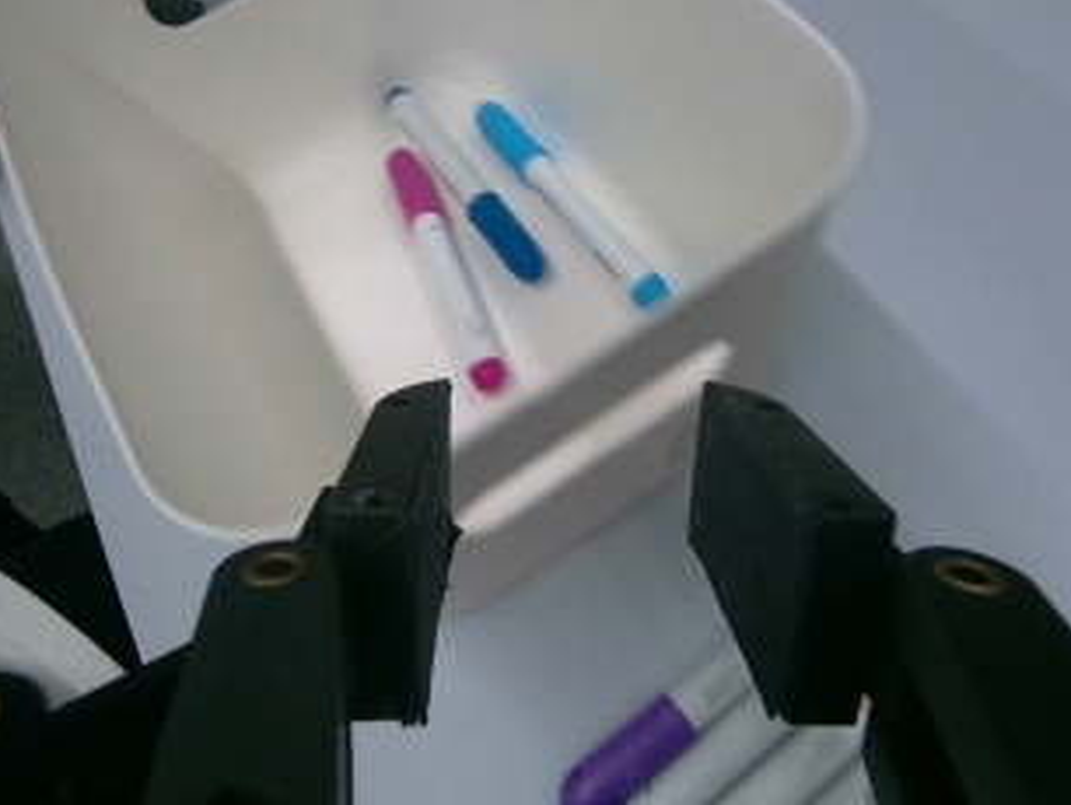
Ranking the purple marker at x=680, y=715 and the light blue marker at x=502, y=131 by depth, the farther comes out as the light blue marker.
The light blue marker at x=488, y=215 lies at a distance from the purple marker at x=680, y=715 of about 207 millimetres.
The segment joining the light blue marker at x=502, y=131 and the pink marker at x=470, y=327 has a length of 101 millimetres.
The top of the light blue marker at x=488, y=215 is 20 millimetres above the table.
